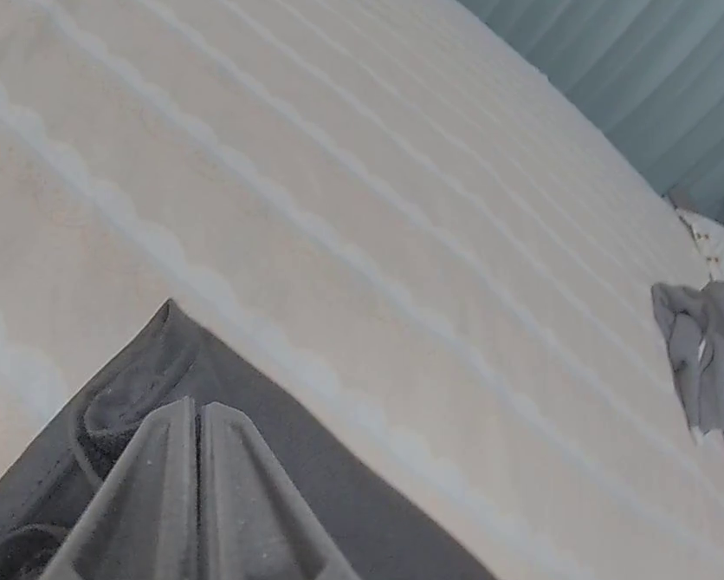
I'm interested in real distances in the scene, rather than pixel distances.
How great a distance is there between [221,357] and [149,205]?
76 millimetres

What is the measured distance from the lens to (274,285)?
0.21 m

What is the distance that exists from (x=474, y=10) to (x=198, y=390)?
1.54 meters

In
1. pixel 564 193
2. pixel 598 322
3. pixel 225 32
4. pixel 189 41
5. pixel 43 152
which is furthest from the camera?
pixel 564 193

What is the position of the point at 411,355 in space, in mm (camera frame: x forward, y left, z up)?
(248, -26, -34)

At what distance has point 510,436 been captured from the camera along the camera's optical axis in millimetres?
271

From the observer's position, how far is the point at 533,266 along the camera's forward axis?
401 millimetres

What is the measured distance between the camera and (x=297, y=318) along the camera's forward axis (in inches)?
8.24

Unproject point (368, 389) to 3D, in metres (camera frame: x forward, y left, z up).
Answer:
(0.218, -0.004, -0.046)

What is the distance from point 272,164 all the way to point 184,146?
5.5 centimetres

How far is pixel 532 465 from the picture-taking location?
0.27 metres

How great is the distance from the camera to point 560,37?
1321 millimetres

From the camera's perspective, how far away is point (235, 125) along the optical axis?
24.6 centimetres

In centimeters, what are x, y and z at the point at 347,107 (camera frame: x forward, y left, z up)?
(34.0, 0.6, 14.1)

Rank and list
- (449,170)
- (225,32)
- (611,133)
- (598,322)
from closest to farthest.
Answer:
(225,32) < (449,170) < (598,322) < (611,133)

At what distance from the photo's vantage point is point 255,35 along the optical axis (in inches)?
12.41

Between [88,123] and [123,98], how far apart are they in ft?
0.10

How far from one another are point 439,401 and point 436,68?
0.45 m

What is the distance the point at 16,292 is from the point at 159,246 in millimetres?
64

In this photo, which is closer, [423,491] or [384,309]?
[423,491]

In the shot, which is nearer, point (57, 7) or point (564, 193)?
point (57, 7)

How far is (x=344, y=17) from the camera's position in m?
0.45

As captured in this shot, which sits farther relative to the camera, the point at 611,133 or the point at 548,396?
the point at 611,133
